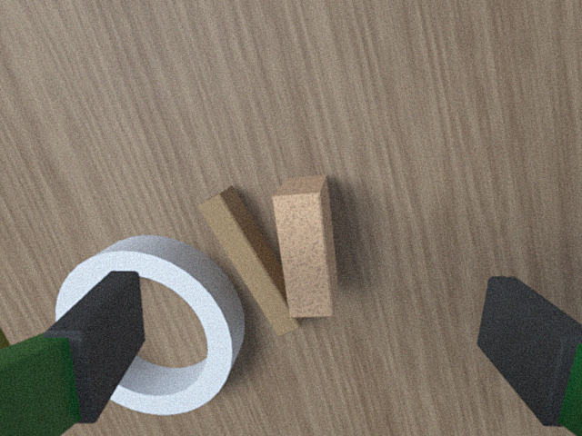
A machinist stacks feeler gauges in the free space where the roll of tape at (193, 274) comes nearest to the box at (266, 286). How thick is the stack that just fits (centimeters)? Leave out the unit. 2
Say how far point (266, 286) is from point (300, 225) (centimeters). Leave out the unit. 5
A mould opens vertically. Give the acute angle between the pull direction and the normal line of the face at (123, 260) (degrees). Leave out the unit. 0
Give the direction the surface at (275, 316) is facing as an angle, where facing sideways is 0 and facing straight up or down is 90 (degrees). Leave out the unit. 90
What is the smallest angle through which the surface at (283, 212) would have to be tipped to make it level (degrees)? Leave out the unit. 0
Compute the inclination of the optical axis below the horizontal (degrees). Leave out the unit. 70
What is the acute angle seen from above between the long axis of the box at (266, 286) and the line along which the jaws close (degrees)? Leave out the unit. 59
